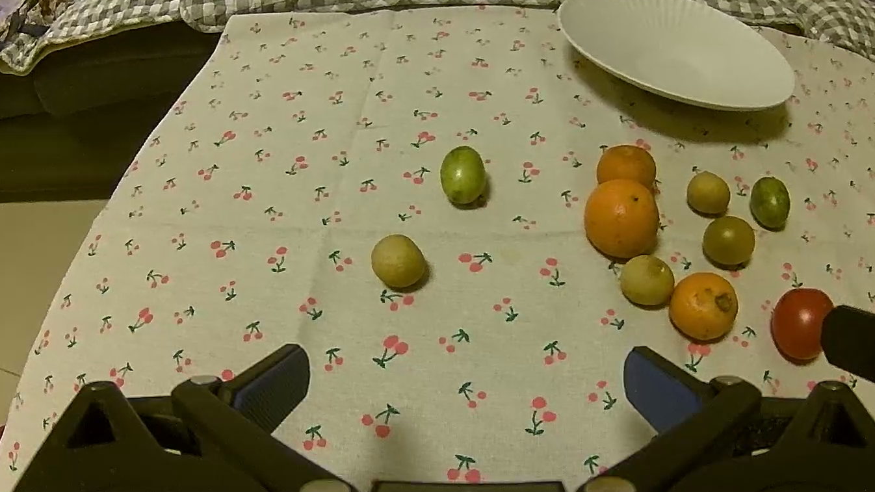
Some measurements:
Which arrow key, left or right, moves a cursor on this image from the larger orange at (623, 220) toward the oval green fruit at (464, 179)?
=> left
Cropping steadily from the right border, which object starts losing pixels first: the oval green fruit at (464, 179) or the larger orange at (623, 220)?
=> the larger orange
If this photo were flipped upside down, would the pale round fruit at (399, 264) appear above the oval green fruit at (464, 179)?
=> yes
